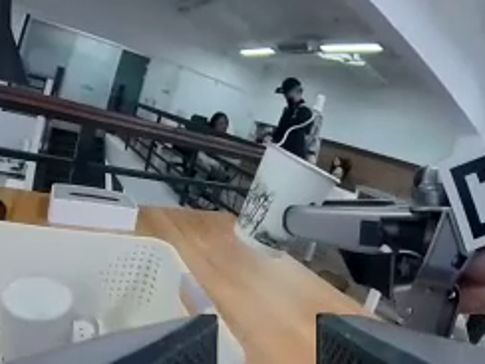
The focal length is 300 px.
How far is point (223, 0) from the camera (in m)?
5.004
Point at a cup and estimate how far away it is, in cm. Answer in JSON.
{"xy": [289, 182], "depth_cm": 24.8}
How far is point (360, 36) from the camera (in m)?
4.728
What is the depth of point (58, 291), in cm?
28.1
